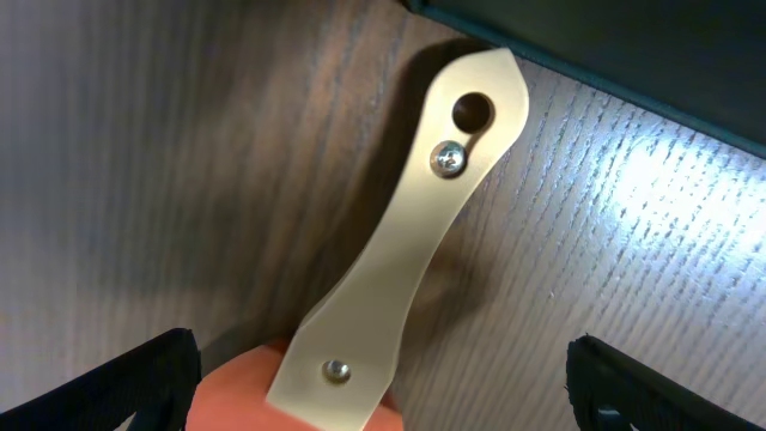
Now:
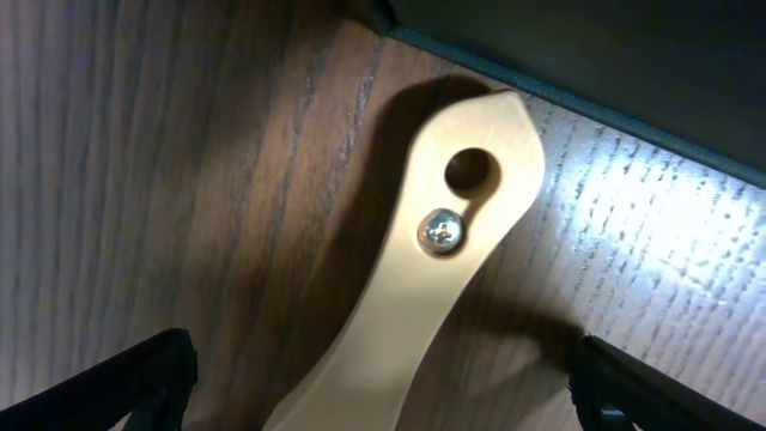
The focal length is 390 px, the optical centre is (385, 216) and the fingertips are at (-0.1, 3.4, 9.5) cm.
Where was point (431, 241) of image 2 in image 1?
[440, 166]
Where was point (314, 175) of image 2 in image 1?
[349, 117]
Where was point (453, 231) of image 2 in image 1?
[457, 159]
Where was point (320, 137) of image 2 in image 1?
[355, 86]
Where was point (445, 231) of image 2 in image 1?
[451, 159]
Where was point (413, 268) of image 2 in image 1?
[425, 187]
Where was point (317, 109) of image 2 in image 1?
[354, 64]
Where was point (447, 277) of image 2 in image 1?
[451, 194]
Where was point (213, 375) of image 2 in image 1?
[259, 286]
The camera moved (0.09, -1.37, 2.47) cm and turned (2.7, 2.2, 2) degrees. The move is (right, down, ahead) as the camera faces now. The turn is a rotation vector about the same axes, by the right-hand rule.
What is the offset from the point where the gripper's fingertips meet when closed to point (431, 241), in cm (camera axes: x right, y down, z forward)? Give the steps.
Same point in image 1: (440, 166)
Lens distortion: small
With the camera's turn undone = (440, 166) rotated by (-2.7, -2.2, -2) degrees = (423, 183)
Shift in y = 183 − 241 = -58 px
Pixels from centre = 183 − 216 = -33 px
Depth = (focal length × move down − pixels from centre × move ahead) / shift = (390 × (-1.37) − (-33) × 2.47) / (-58) = (-534.3 − (-81.51)) / (-58) = -452.79 / (-58) = 7.8 cm
Right of the camera = (x − centre x) × depth / focal length = (431 − 385) × 7.8 / 390 = 0.9 cm
Down from the camera = (y − centre y) × depth / focal length = (241 − 216) × 7.8 / 390 = 0.5 cm
From the fingertips = (right, down, depth) − fingertips = (0.9, 0.5, 7.8) − (-0.1, 3.4, 9.5) = (1.0, -2.9, -1.7) cm
Between the fingers? no
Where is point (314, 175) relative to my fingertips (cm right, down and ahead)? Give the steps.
Same point in image 1: (349, 117)
Lens distortion: small
With the camera's turn undone = (349, 117) rotated by (-2.7, -2.2, -2) degrees = (331, 138)
Shift in y = 138 − 175 = -37 px
Pixels from centre = 138 − 216 = -78 px
Depth = (focal length × move down − pixels from centre × move ahead) / shift = (390 × (-1.37) − (-78) × 2.47) / (-37) = (-534.3 − (-192.66)) / (-37) = -341.64 / (-37) = 9.2 cm
Right of the camera = (x − centre x) × depth / focal length = (314 − 385) × 9.2 / 390 = -1.7 cm
Down from the camera = (y − centre y) × depth / focal length = (175 − 216) × 9.2 / 390 = -1.0 cm
From the fingertips = (right, down, depth) − fingertips = (-1.7, -1.0, 9.2) − (-0.1, 3.4, 9.5) = (-1.6, -4.4, -0.3) cm
Between the fingers? no
